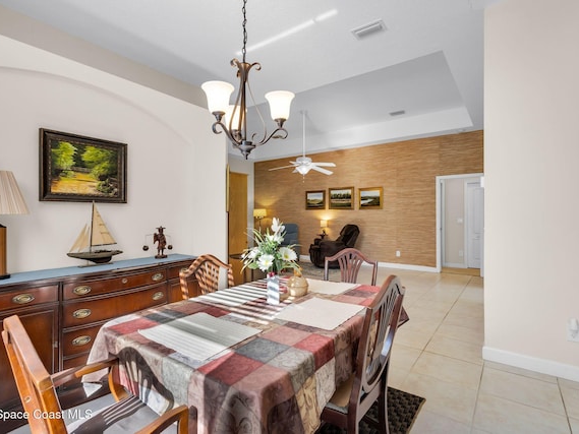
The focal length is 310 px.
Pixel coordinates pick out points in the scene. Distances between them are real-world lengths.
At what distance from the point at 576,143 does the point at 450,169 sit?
4304 millimetres

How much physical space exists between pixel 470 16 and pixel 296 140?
18.4 feet

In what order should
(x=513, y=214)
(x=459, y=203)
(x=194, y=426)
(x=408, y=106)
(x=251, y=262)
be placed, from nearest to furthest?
(x=194, y=426)
(x=251, y=262)
(x=513, y=214)
(x=408, y=106)
(x=459, y=203)

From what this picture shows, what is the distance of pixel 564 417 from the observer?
1.98 meters

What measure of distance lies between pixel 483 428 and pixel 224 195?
10.5ft

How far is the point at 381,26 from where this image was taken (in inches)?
109

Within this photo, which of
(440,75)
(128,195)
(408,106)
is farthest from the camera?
(408,106)

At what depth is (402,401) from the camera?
2104mm

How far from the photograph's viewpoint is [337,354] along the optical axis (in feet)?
4.50

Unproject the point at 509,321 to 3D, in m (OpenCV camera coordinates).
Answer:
(1.85, 0.88, 2.64)

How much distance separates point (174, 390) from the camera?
1133mm

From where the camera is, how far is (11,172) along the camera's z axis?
2.20 metres

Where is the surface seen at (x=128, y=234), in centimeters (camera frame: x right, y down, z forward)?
(-167, 18, 312)

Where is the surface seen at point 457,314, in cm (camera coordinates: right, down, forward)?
(208, 121, 386)

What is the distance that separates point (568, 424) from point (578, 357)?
70 cm

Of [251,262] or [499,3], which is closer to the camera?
[251,262]

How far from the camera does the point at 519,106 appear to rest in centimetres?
257

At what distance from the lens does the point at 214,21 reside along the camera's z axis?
267 centimetres

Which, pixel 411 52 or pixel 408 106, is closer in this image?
pixel 411 52

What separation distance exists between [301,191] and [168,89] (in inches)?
214

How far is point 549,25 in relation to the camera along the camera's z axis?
2.45 meters

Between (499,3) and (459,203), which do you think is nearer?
(499,3)

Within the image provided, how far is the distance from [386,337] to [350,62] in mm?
2917
